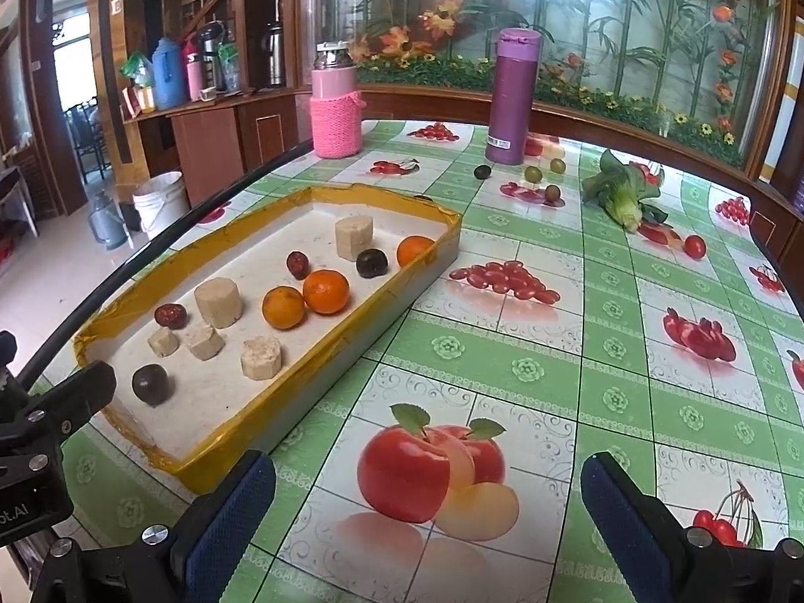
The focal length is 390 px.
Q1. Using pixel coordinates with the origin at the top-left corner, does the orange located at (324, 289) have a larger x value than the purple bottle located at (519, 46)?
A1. No.

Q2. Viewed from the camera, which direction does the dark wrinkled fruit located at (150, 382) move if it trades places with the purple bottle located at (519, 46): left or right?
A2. Right.

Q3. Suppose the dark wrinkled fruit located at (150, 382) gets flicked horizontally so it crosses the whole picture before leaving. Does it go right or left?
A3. Right.

